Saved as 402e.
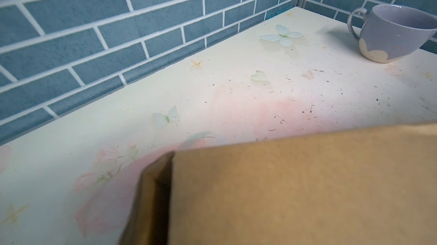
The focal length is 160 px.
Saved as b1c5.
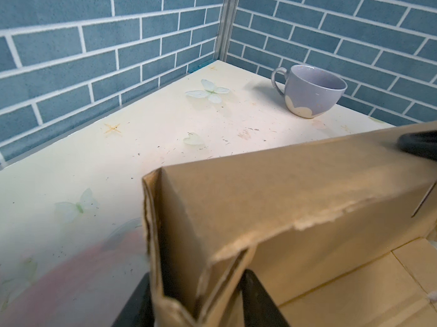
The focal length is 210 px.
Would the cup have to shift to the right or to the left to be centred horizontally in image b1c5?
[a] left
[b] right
[a]
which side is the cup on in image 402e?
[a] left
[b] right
[b]
